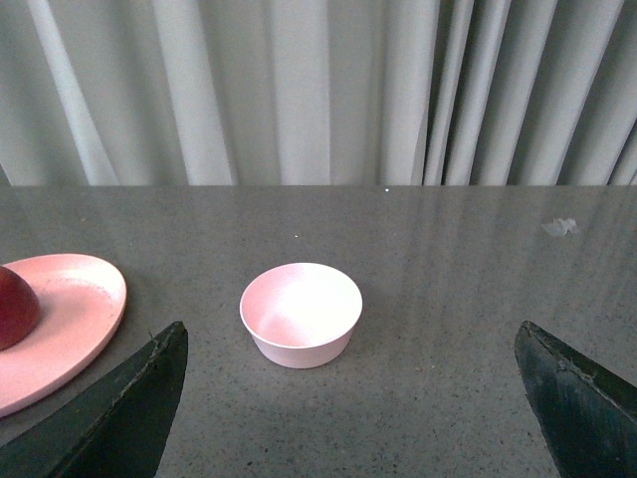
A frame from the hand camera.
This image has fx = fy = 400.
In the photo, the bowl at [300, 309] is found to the left of the gripper.
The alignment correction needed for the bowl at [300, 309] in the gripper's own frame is 3.0 centimeters to the left and 21.7 centimeters down.
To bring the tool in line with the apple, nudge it left.
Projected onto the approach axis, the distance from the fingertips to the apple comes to 23.5 centimeters.
